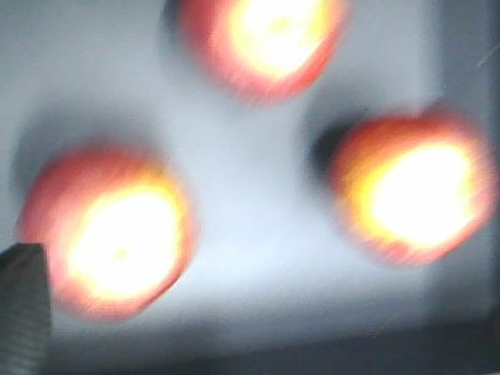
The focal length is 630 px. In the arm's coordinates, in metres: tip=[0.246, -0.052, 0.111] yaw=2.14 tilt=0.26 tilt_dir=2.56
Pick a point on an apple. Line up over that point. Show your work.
Apple: pixel (106, 212)
Going straight down, the gripper lands at: (168, 82)
Gap right in the image ≈ -0.032 m
Gap up in the image ≈ -0.034 m
Image right, in the arm's axes = (cos(yaw), sin(yaw)) = (cos(2.14), sin(2.14)) = (-0.539, 0.842)
Image up, in the arm's axes = (-sin(yaw), cos(yaw)) = (-0.842, -0.539)
Move = gap right * image right + gap up * image up = -0.032 * (-0.539, 0.842) + (-0.034) * (-0.842, -0.539) = (0.046, -0.009) m
New position = tip + move = (0.246, -0.052) + (0.046, -0.009) = (0.292, -0.061) m
Distance to move = sqrt(0.046^2 + (-0.009)^2) = 0.047 m
Already lined up (within 0.02 m)? 0.047 >= 0.02, so no
